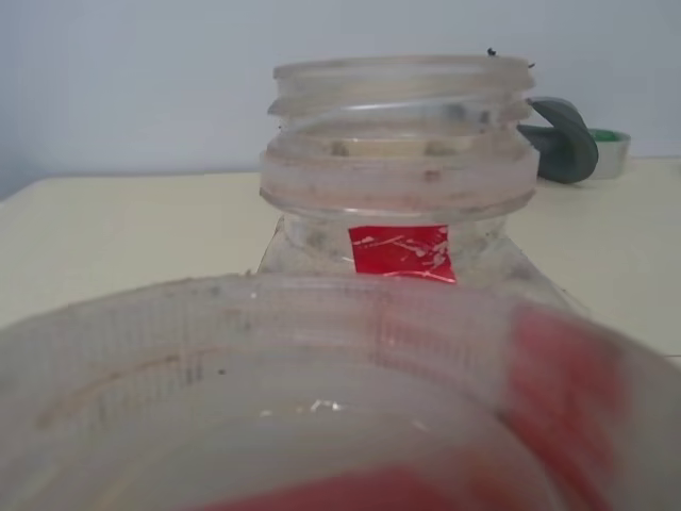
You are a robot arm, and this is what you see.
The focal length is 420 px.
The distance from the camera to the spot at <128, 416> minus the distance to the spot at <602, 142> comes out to -13.4 inches.
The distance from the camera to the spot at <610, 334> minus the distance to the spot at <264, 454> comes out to 2.1 inches.
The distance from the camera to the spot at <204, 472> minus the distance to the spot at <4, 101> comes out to -11.8 inches.
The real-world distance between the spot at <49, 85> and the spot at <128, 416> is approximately 17.4 inches.
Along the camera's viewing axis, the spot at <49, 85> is 17.6 inches out.
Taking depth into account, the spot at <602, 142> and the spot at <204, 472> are 22.0 inches apart.
